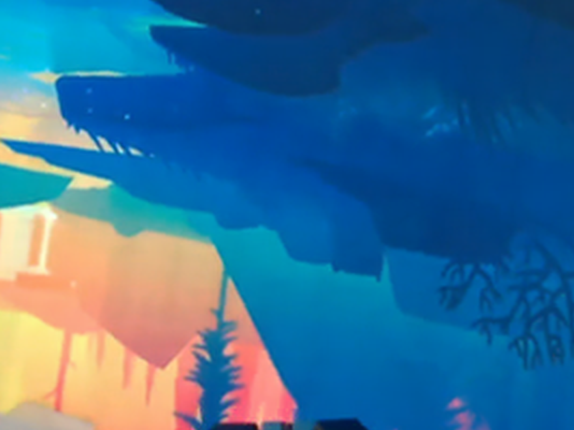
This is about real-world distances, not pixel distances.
Query: How much is the distance from the spot at pixel (108, 237) to the spot at pixel (91, 112)?
Result: 5.0 centimetres
Query: What depth would a depth sensor at the camera report for the spot at pixel (50, 119)?
Result: 38.3 centimetres
Query: Please tell me the depth of the spot at pixel (91, 112) as seen from the camera.
Result: 38.3 centimetres
Query: what depth is the spot at pixel (50, 323) at
Result: 38.3 centimetres
Query: camera to the spot at pixel (108, 237) distance pls
Result: 38.3 centimetres
Query: How far does the spot at pixel (478, 78) sit from the spot at pixel (50, 119)?
Result: 17.0 centimetres
